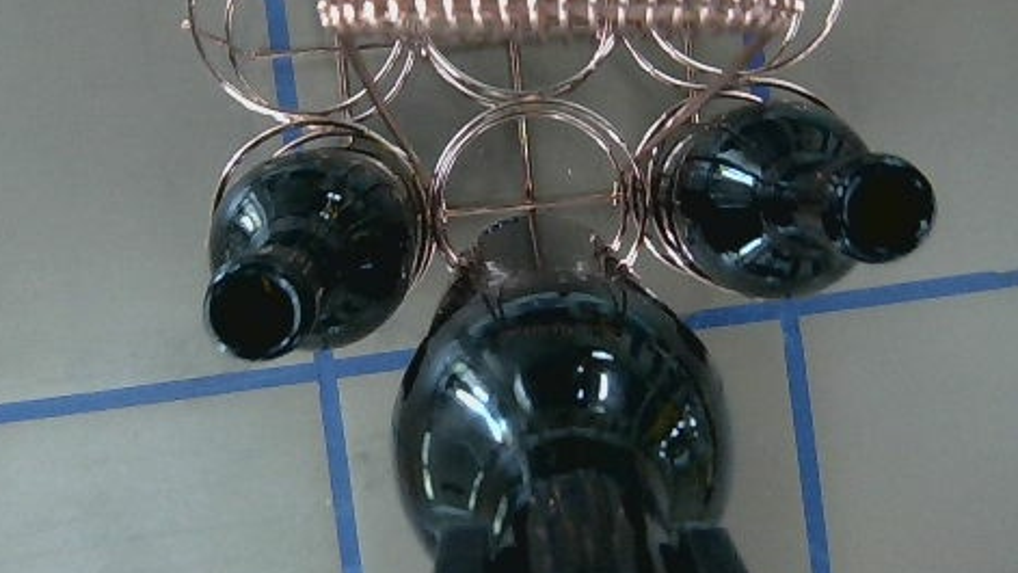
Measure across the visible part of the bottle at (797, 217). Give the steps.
True size ≈ 6.8 cm
Edge pixels: (753, 104), (825, 287)
Size in the image = √((825 − 753)² + (287 − 104)²) = 197 px
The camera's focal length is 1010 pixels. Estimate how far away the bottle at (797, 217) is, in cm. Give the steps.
Distance = focal length × true size / size in the image = 1010 × 6.8 / 197 = 34.9 cm
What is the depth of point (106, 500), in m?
0.508
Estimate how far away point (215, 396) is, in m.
0.508
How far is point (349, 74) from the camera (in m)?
0.506
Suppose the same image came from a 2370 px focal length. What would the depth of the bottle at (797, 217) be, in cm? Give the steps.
Distance = focal length × true size / size in the image = 2370 × 6.8 / 197 = 81.8 cm
